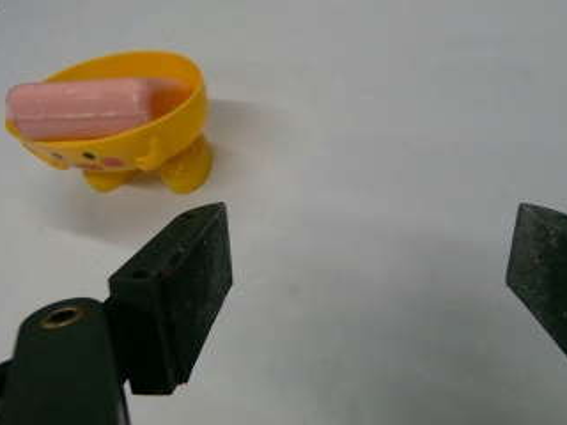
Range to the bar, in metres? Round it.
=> Roughly 0.18 m from the viewpoint.
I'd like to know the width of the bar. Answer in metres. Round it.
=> The bar: about 0.03 m.
